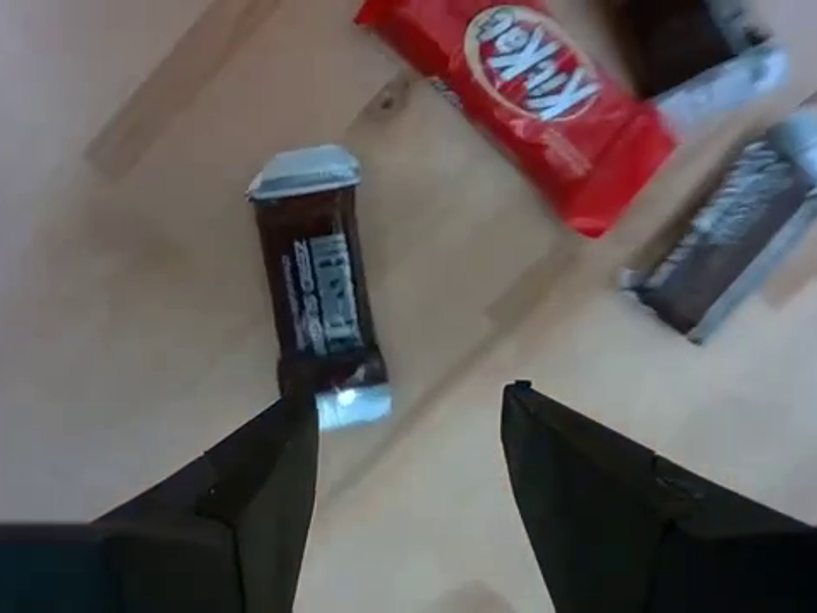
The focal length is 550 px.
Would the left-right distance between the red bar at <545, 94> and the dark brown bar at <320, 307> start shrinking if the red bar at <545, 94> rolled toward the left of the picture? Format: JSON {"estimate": "yes"}
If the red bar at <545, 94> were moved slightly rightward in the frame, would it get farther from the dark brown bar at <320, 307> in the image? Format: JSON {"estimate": "yes"}
